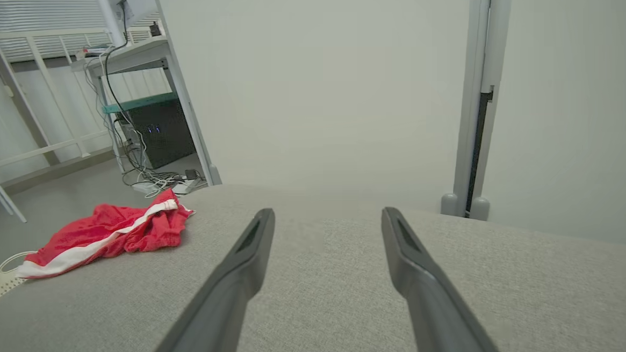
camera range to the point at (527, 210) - 57 cm
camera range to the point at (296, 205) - 46 cm
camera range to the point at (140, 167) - 187 cm
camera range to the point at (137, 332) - 25 cm
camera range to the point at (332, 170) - 83 cm
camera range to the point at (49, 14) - 196 cm
